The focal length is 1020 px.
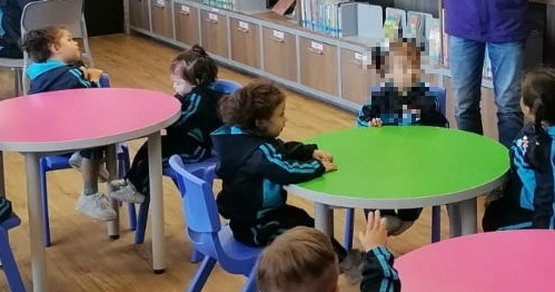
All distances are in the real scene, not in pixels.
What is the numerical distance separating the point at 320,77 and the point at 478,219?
2.27 meters

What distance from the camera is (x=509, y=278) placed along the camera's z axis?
2051 millimetres

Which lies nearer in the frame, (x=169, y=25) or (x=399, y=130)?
(x=399, y=130)

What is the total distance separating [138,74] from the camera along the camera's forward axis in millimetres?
7492

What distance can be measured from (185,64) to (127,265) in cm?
81

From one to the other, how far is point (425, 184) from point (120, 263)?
5.62 feet

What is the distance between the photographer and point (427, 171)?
2.88m

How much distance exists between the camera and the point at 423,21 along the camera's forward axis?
5.58 m

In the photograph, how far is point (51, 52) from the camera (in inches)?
172

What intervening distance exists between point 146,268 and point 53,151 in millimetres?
792

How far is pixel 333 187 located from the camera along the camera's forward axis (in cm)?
276

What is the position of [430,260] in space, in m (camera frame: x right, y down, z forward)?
(0.33, 0.24, 2.18)

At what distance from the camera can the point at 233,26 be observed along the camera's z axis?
7337 mm

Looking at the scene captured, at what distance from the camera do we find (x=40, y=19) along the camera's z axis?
5929mm

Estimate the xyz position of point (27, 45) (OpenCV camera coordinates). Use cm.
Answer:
(-104, -43, 442)

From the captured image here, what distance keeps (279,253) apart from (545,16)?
11.0ft

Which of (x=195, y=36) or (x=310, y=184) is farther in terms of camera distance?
(x=195, y=36)

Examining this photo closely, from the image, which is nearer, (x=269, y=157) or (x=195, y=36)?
(x=269, y=157)

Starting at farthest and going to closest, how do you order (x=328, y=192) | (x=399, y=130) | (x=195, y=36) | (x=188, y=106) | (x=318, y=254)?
1. (x=195, y=36)
2. (x=188, y=106)
3. (x=399, y=130)
4. (x=328, y=192)
5. (x=318, y=254)

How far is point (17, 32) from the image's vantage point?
238 inches

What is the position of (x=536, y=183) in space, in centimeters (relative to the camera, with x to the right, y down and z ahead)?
(74, 11, 285)

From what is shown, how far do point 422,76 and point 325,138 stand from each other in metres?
0.52

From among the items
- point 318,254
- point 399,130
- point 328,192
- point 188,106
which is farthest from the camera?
point 188,106
